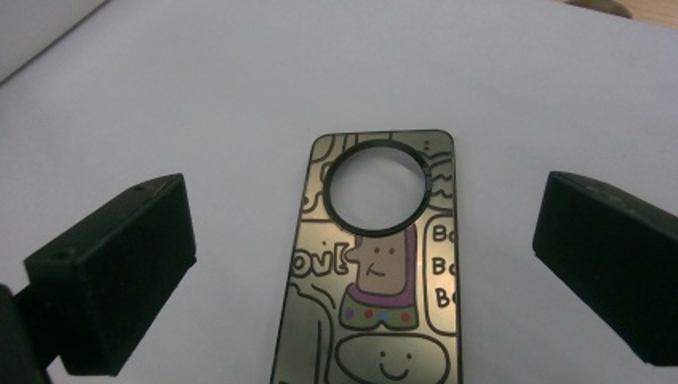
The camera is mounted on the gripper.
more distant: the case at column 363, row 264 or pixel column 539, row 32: Pixel column 539, row 32.
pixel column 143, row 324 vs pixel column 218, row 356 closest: Pixel column 143, row 324.
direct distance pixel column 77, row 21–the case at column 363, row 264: 384 mm.
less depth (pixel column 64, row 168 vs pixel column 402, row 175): Pixel column 402, row 175.
